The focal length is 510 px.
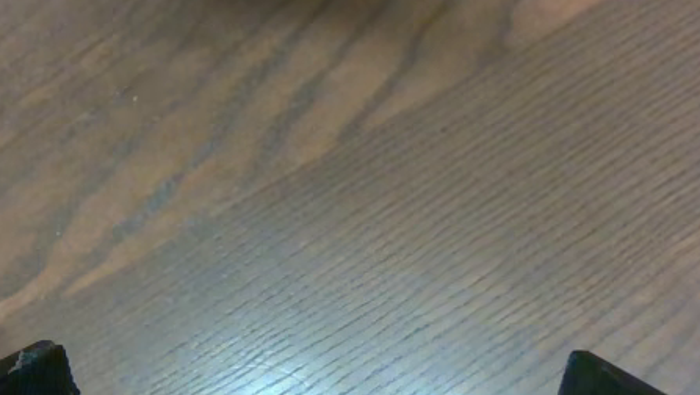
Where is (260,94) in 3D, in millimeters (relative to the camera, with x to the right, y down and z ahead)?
(-38, -43, 213)

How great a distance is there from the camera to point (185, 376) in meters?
0.222

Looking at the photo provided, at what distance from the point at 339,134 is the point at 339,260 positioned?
2.14 inches

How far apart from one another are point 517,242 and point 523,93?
2.46 inches

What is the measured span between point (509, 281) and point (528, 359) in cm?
3.6

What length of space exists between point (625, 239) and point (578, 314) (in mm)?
37

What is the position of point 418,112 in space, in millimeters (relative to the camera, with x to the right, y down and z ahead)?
(28, -36, 216)

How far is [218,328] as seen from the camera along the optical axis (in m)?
0.221

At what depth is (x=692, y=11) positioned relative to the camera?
21.6 cm

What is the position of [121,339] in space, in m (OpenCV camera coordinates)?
(-0.103, 0.064, 0.220)

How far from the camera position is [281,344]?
0.223m

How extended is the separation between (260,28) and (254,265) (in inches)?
3.96

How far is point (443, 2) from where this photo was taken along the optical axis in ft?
0.696

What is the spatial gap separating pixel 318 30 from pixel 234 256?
0.335 feet

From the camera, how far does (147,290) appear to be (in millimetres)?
218

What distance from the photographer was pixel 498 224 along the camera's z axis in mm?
221

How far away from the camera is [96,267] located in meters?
0.217

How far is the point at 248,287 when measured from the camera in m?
0.220
